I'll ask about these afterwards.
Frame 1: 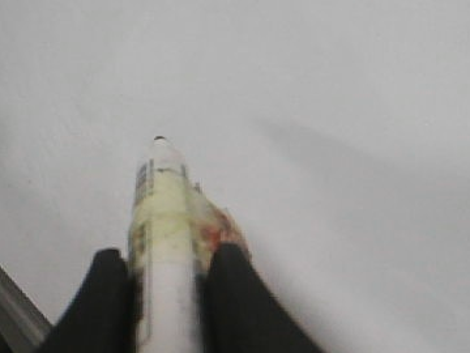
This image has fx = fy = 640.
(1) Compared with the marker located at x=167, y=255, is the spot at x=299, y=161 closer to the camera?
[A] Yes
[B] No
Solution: [B]
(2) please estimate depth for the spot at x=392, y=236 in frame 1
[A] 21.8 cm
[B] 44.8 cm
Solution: [A]
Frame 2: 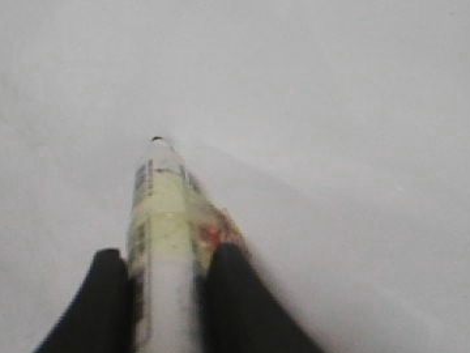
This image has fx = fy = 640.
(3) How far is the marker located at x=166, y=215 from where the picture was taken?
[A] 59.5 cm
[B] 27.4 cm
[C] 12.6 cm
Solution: [C]
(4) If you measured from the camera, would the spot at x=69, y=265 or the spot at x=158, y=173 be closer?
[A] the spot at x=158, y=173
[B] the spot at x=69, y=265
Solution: [A]
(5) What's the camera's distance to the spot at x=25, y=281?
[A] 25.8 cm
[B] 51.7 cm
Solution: [A]
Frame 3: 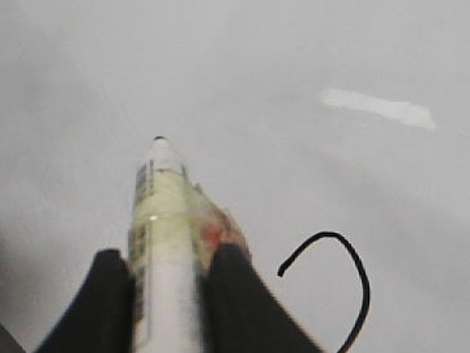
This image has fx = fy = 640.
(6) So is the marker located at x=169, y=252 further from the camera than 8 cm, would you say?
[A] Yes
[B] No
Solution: [A]
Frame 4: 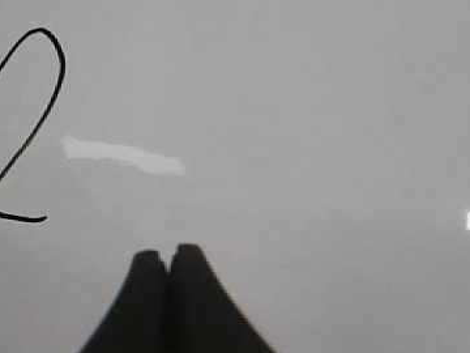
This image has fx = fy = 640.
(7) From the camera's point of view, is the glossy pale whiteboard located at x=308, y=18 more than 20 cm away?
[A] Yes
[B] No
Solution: [A]
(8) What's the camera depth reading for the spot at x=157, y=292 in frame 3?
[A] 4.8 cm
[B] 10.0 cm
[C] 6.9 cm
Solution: [B]
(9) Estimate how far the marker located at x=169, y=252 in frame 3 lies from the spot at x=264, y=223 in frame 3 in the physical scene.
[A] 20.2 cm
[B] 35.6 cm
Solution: [A]
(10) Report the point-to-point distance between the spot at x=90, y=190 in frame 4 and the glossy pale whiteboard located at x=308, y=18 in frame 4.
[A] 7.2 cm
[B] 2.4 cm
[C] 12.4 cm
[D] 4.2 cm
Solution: [C]
